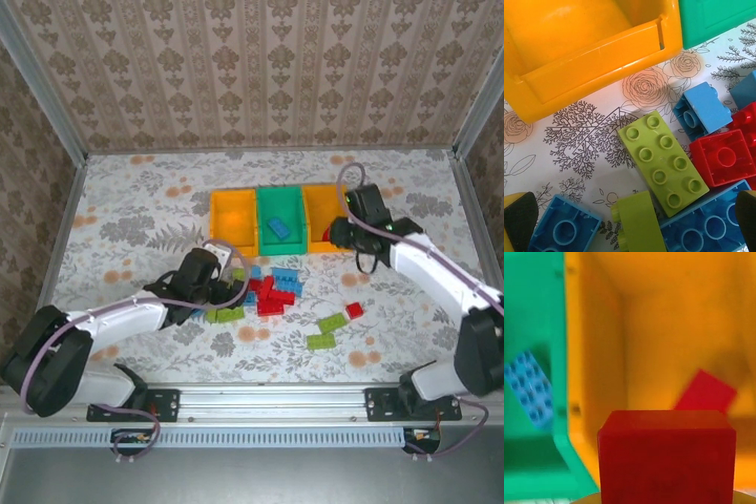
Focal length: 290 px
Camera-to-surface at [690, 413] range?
The depth is 7.5 cm.
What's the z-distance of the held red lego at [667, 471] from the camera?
Approximately 6.3 cm.
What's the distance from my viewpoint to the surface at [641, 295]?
About 25.7 cm.
